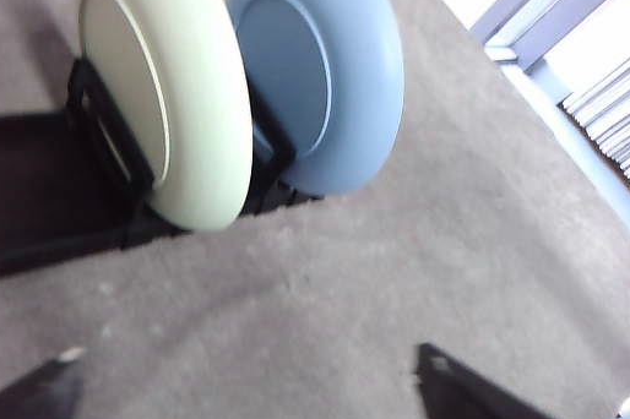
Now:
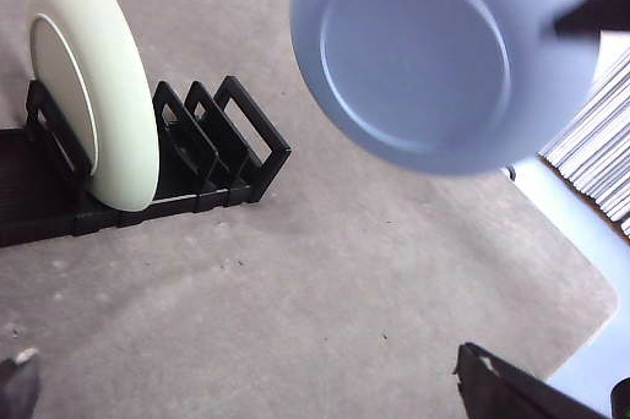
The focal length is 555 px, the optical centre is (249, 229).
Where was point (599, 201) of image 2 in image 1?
[623, 166]
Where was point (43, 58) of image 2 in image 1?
[96, 32]
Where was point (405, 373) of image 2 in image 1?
hidden
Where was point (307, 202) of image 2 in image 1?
[374, 198]
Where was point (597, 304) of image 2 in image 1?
out of view
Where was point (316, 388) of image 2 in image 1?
out of view
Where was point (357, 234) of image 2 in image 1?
[428, 238]
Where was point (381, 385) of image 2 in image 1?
out of view
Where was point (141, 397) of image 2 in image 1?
out of view
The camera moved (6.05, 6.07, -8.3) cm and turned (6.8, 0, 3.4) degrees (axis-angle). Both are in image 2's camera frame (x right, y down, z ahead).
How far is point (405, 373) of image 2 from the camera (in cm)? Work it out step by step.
Match in image 1: hidden, so can't triangulate
Estimated depth ~ 54.4 cm
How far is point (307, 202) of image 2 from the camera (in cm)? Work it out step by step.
Match in image 1: (374, 198)
Lens distortion: small
With the camera's turn undone = (374, 198) rotated by (-6.8, 0, -3.4) degrees = (374, 257)
Shift in x = 374 - 307 = 67 px
Pixels from centre = 374 - 249 = 125 px
Depth = (focal length * move right - pixels from centre * move ahead) / shift = (555 * 6.05 - 125 * (-8.3)) / 67 = (3357.75 - (-1037.5)) / 67 = 4395.25 / 67 = 65.6 cm
